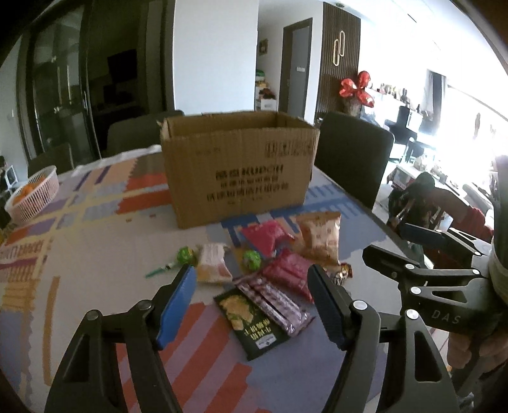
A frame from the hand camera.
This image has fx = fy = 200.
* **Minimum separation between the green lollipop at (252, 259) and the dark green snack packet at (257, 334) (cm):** 3.3
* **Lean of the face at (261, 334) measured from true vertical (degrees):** 86
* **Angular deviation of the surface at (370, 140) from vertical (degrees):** 26
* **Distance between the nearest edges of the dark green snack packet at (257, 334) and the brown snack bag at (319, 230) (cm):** 9.6
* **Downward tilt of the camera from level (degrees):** 37
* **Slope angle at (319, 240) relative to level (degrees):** 30
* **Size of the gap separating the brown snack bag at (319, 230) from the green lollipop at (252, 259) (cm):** 5.5
